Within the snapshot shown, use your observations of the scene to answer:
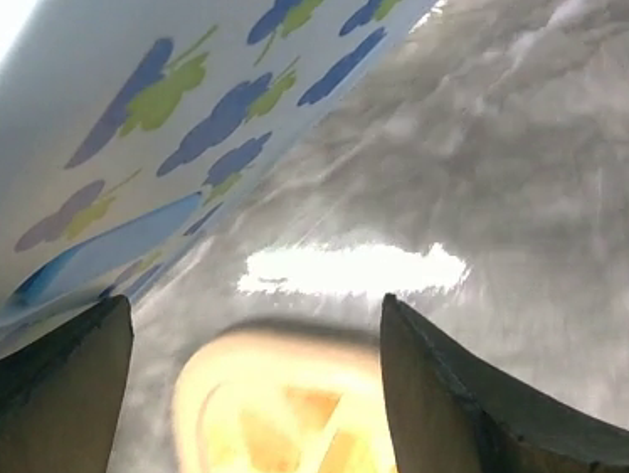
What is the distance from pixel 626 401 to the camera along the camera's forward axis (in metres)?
0.172

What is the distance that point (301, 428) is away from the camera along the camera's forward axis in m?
0.206

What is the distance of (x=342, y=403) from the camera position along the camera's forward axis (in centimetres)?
19.7

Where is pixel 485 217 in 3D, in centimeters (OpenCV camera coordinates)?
(4.4, -0.5, 17.4)

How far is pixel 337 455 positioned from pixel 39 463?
12.4 centimetres

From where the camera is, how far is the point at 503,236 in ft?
0.569

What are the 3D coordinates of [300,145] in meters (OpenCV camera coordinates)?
(-0.004, -0.026, 0.191)

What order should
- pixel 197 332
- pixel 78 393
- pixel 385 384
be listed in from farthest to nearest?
1. pixel 197 332
2. pixel 385 384
3. pixel 78 393

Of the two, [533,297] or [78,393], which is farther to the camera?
[533,297]

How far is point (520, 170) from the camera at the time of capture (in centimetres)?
16.7

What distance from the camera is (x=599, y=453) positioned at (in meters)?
0.066

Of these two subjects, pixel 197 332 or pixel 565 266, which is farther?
pixel 197 332

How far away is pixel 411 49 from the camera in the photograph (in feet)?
0.556

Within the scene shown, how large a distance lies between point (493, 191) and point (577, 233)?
0.88 inches

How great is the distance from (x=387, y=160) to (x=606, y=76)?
56 millimetres

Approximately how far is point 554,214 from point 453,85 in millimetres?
41

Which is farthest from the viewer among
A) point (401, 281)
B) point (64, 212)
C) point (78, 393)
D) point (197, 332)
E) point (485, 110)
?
point (197, 332)

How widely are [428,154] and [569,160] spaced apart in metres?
0.034

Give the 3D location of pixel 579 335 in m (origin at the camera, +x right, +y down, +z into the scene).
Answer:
(0.067, 0.025, 0.172)

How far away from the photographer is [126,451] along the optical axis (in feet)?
0.850

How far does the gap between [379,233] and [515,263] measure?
3.7cm

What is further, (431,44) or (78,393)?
(431,44)

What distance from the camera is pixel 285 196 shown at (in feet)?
0.645
